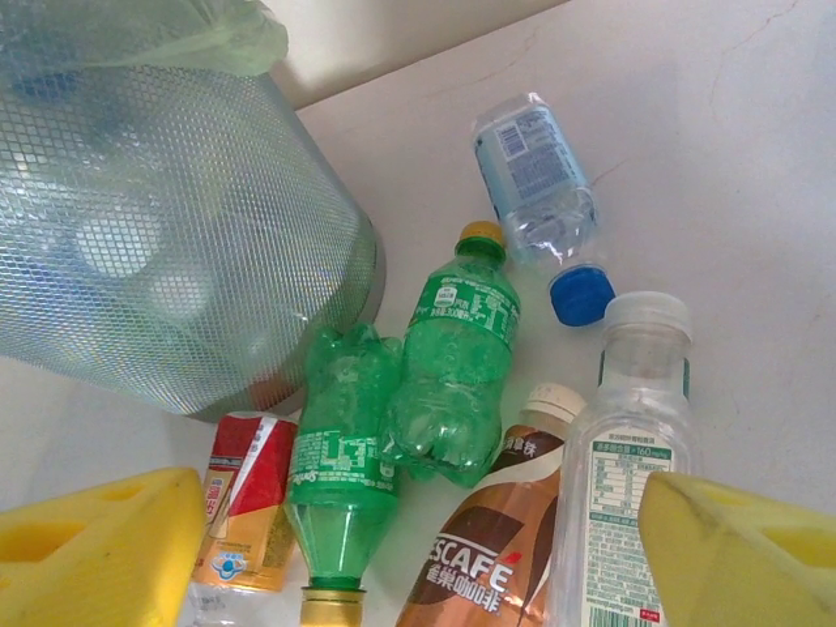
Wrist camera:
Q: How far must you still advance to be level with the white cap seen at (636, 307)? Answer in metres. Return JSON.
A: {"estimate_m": 0.153}
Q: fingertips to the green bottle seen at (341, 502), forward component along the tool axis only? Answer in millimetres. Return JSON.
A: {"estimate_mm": 115}
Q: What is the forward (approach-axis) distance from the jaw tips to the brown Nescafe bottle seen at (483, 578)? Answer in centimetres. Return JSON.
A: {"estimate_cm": 6.6}
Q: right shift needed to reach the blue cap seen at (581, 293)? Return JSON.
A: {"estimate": true}
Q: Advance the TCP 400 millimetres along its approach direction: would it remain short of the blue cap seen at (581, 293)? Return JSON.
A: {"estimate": false}
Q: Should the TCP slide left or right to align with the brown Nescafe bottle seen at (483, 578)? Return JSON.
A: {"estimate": "right"}
